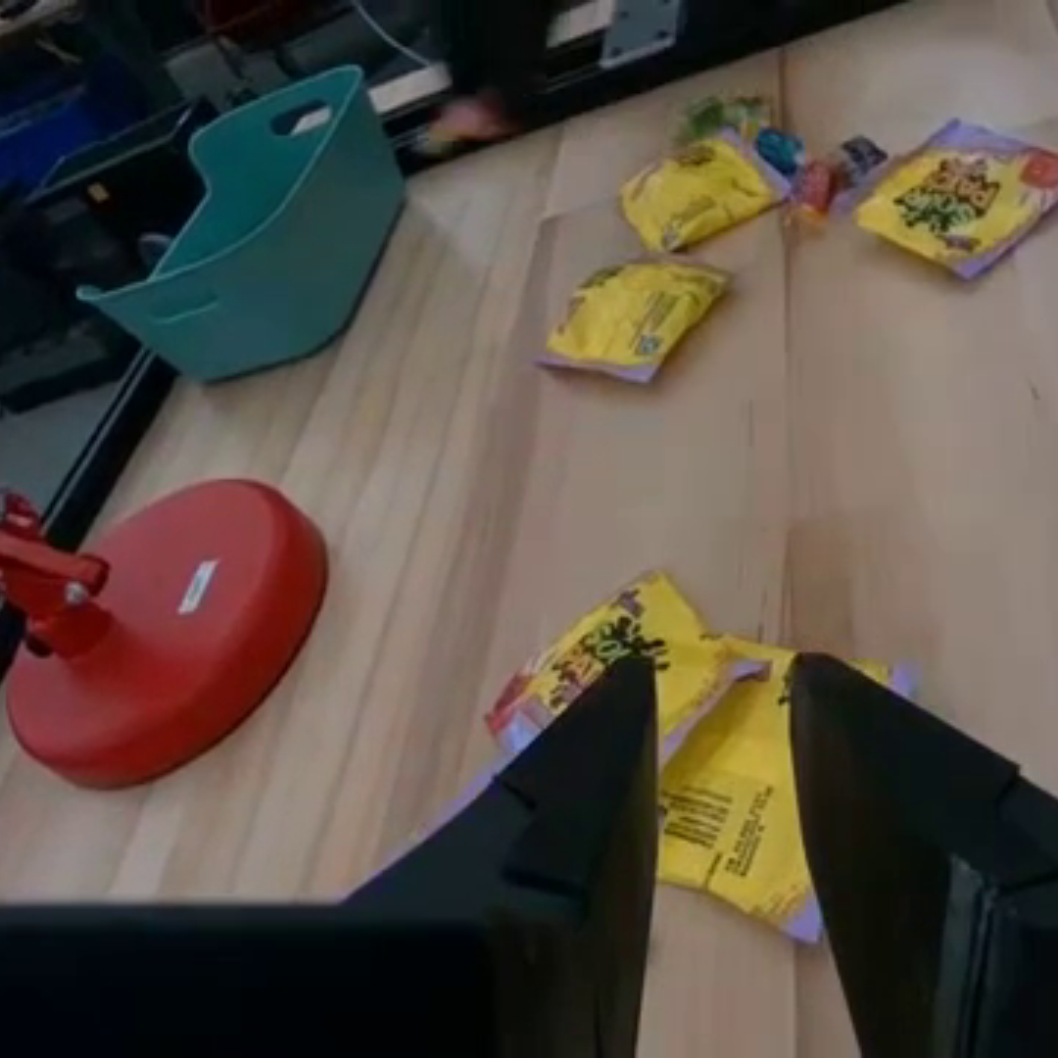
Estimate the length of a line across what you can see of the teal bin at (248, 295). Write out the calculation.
Actual size ≈ 19.5 cm
Edges: (173, 362), (366, 99)
Apparent size = √((366 - 173)² + (362 - 99)²) = 326 px
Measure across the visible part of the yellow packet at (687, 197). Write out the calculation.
Actual size ≈ 7.2 cm
Edges: (633, 224), (762, 160)
Apparent size = √((762 - 633)² + (224 - 160)²) = 144 px
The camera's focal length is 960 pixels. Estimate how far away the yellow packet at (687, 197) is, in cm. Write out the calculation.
Depth = focal length × actual size / apparent size = 960 × 7.2 / 144 = 48.0 cm
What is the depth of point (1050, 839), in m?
0.064
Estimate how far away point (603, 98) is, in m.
0.601
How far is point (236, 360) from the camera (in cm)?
54.2
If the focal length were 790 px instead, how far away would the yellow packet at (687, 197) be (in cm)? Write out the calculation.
Depth = focal length × actual size / apparent size = 790 × 7.2 / 144 = 39.5 cm
